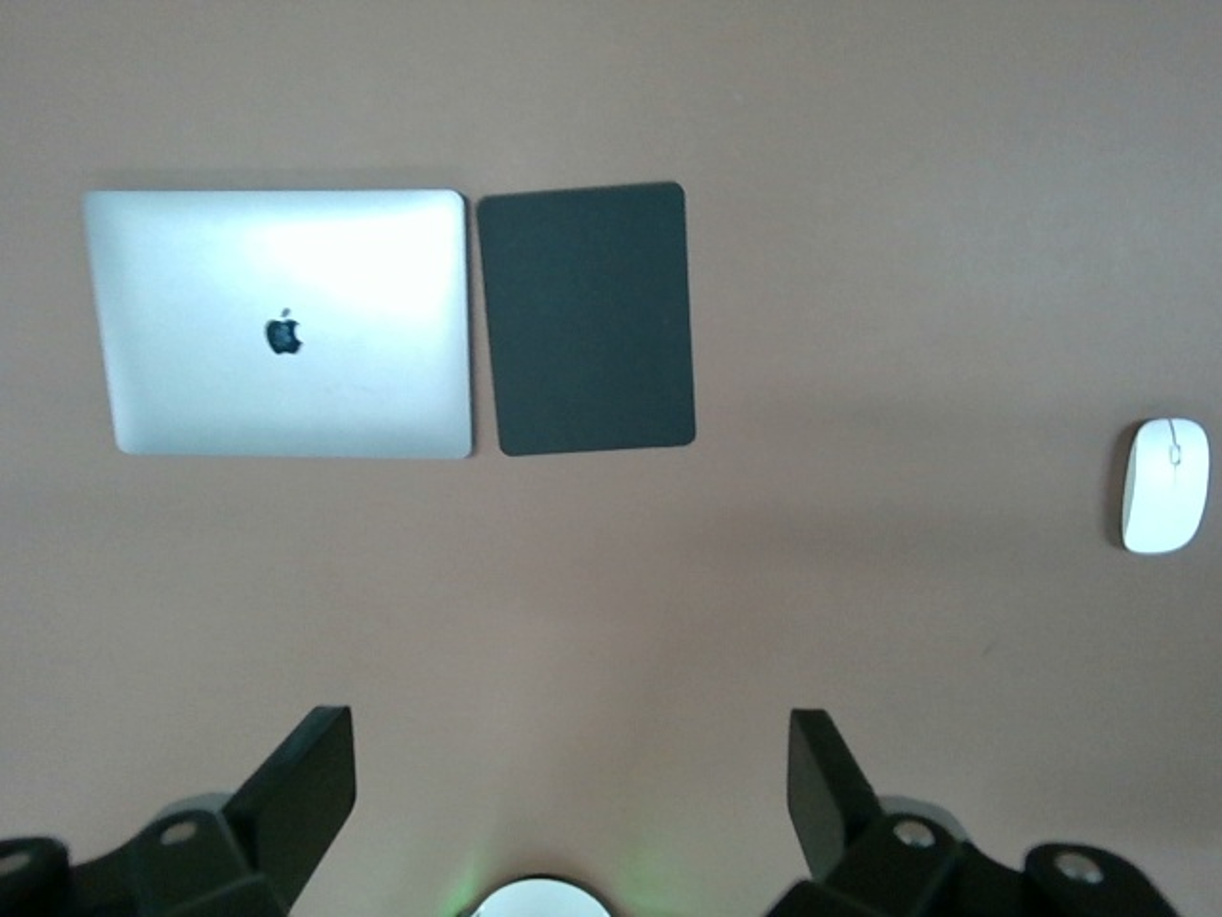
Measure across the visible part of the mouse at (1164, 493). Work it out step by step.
Physical size ≈ 11.1 cm
Edges: (1157, 552), (1174, 419)
Size in the image = √((1174 - 1157)² + (552 - 419)²) = 134 px
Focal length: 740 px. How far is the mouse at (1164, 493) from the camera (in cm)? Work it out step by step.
Distance = focal length × physical size / size in the image = 740 × 11.1 / 134 = 61.3 cm
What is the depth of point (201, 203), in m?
0.577
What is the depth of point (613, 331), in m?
0.594
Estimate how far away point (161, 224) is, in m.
0.581
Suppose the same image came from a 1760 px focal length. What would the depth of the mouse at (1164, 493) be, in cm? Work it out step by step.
Distance = focal length × physical size / size in the image = 1760 × 11.1 / 134 = 145.8 cm
